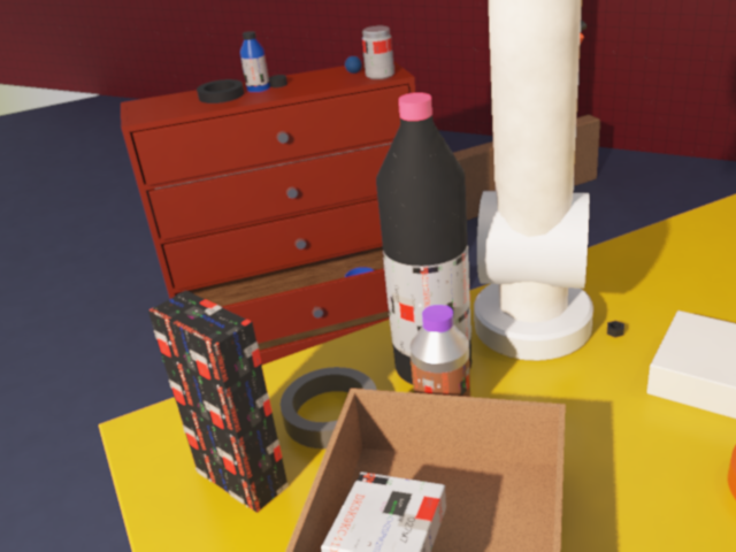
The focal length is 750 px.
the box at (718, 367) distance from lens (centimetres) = 74.5
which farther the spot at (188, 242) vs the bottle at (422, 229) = spot at (188, 242)
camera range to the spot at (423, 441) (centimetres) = 72.7
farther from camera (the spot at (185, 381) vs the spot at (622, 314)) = spot at (622, 314)
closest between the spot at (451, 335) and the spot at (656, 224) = spot at (451, 335)
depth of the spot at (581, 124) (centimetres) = 280.0
